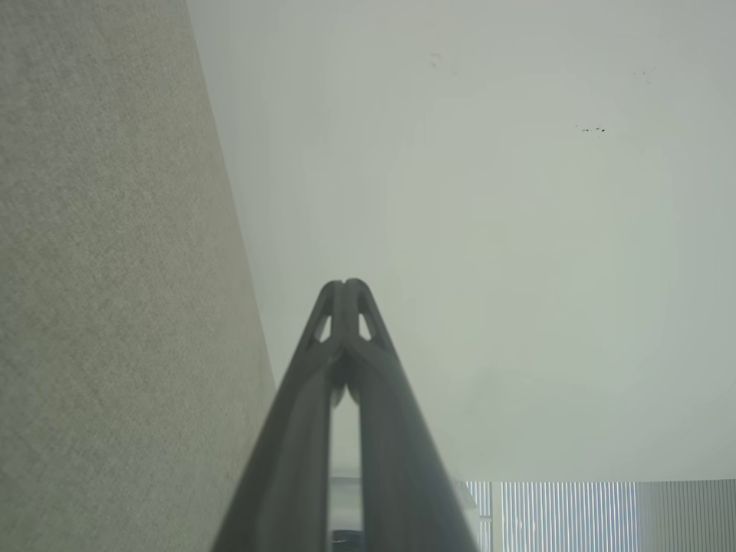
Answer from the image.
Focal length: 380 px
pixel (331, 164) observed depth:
59.4 cm
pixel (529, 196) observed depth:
63.3 cm
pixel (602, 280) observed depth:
73.7 cm
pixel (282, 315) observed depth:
79.5 cm
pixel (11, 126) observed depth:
13.4 cm
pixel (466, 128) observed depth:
56.1 cm
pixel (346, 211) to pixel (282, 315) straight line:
28.7 cm
